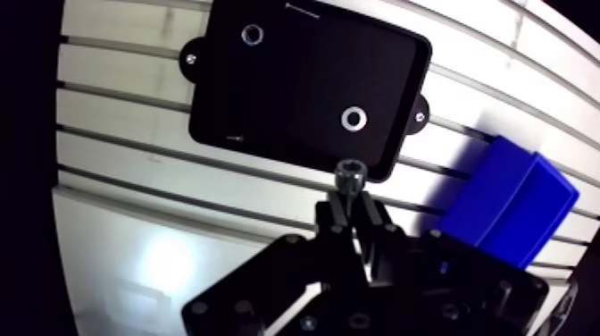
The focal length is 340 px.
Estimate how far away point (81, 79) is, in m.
0.301
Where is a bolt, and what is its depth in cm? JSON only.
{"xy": [190, 58], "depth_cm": 28.8}
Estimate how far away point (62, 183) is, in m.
0.349
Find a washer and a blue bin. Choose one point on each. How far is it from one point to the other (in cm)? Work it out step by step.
Washer: pixel (354, 110), depth ≈ 31.2 cm
Blue bin: pixel (495, 208), depth ≈ 29.0 cm
Offset across the image ≈ 16.8 cm
Depth offset = 31.2 - 29.0 = 2.2 cm
Distance = sqrt(offset across the image^2 + depth offset^2) = sqrt(16.8^2 + 2.2^2) = 16.9 cm
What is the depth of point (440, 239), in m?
0.125
